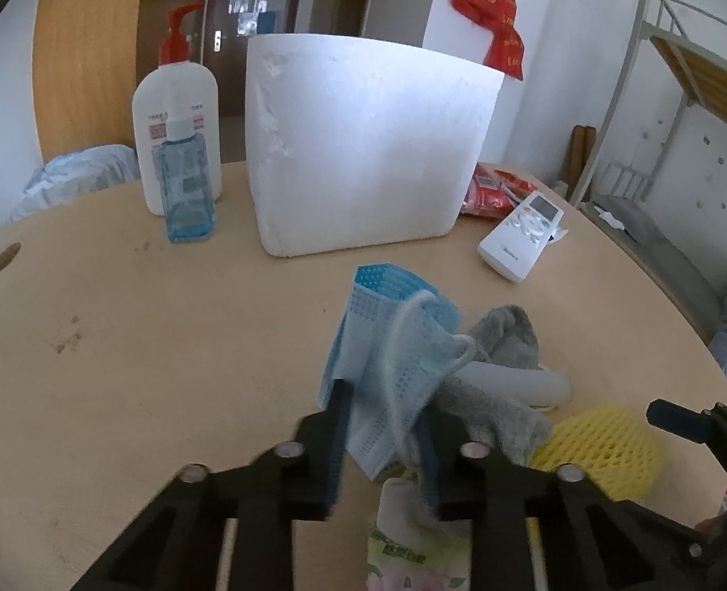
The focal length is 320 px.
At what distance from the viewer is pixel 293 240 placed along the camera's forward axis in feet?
0.749

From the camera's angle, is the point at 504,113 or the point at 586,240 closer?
the point at 586,240

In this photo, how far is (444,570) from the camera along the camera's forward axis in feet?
0.255

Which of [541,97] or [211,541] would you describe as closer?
[211,541]

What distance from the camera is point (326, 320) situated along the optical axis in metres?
0.201

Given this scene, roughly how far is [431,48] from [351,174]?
1.445m

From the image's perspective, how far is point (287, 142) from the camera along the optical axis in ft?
0.569

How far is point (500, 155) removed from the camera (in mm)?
1704

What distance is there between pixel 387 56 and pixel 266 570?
0.224 metres

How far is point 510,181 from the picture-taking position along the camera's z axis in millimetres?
376

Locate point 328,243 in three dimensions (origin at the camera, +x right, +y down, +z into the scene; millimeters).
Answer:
(-27, -40, 242)

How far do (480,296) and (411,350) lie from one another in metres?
0.164

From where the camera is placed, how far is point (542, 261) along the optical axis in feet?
0.964

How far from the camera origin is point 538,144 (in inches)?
67.54

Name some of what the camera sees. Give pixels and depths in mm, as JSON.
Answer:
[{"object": "white foam box", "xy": [367, 145], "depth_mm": 194}, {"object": "white pump bottle", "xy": [153, 96], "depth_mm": 182}, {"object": "small blue bottle", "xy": [187, 188], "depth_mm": 213}, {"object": "wooden table", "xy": [143, 334], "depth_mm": 171}, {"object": "blue face mask", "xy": [388, 355], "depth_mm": 95}]

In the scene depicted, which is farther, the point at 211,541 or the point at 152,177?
the point at 152,177

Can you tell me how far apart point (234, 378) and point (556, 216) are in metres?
0.370

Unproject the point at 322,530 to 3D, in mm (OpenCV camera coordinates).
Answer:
(-19, 102, 112)
